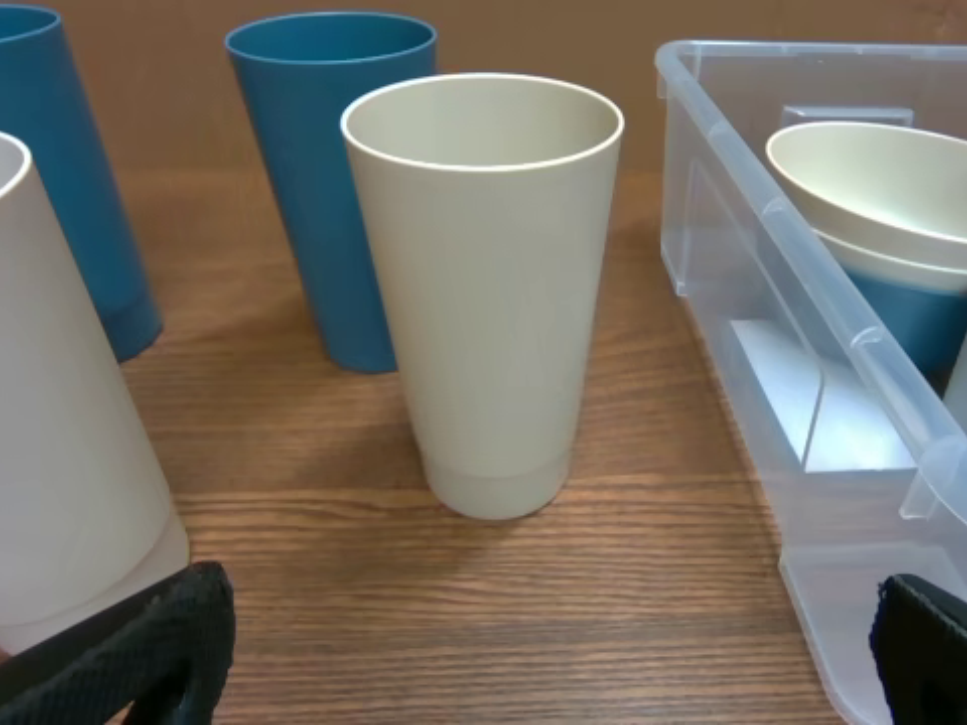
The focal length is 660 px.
If I want the jaws centered on the dark blue cup seen at <285, 73> vertically in the wrist view, how far up or down do I go, in inches? Answer in JSON. Use signs: + is up.

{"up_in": 2.5}

What distance is the blue bowl seen at <925, 315> from the robot's fingertips, in inches? Answer in JSON.

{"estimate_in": 11.4}

Tell me whether the white bowl seen at <911, 192> is left or right of the end effector. Answer in JSON.

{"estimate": "right"}

Say whether the dark blue cup seen at <285, 73> is left of the gripper. Answer in JSON.

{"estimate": true}

if the hand moves 8 in straight ahead, does it still fall short of the white bowl seen at <911, 192>
Answer in JSON.

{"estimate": true}

